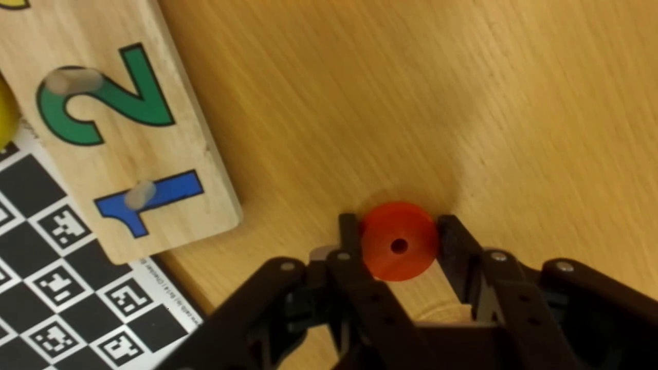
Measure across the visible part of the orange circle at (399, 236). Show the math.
Physical size ≈ 3.5 cm
Endpoints: (395, 202), (404, 279)
Size in pixels = sqrt((404 - 395)^2 + (279 - 202)^2) = 78 px
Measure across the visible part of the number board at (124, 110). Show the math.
Physical size ≈ 5.5 cm
Endpoints: (42, 144), (189, 84)
Size in pixels = sqrt((189 - 42)^2 + (144 - 84)^2) = 159 px
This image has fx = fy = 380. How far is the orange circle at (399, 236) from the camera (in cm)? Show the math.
Depth = focal length * physical size / size in pixels = 380 * 3.5 / 78 = 17.1 cm
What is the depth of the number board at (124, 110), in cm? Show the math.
Depth = focal length * physical size / size in pixels = 380 * 5.5 / 159 = 13.1 cm
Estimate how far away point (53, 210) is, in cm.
15.1
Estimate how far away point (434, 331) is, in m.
0.093
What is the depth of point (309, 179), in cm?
16.0
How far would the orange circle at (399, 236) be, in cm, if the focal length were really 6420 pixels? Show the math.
Depth = focal length * physical size / size in pixels = 6420 * 3.5 / 78 = 288.1 cm
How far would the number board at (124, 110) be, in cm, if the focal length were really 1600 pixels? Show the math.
Depth = focal length * physical size / size in pixels = 1600 * 5.5 / 159 = 55.3 cm
